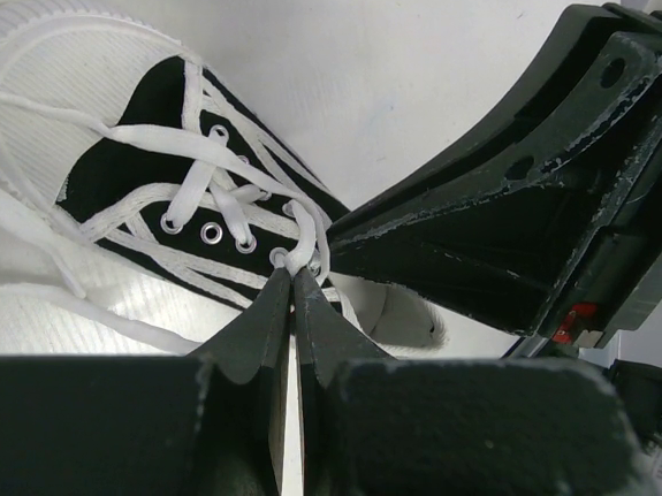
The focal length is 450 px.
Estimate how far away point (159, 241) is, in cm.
17.0
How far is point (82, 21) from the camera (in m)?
0.153
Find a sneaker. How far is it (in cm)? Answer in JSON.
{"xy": [107, 134], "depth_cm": 16.2}
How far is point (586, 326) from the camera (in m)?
0.151
